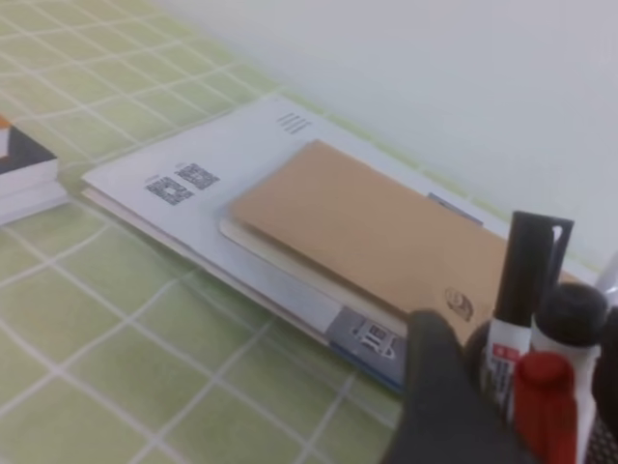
camera to the surface at (148, 321) distance pls
I need it in mm. A rough figure will do. Say it as you would aloud. two hundred sixty-one millimetres
Depth ordering question: the surface at (52, 307) in front of the surface at (435, 61) relative to the camera? (yes/no) yes
I'm trying to figure out if the surface at (606, 119) or the surface at (342, 86) is closer to the camera. Which? the surface at (606, 119)
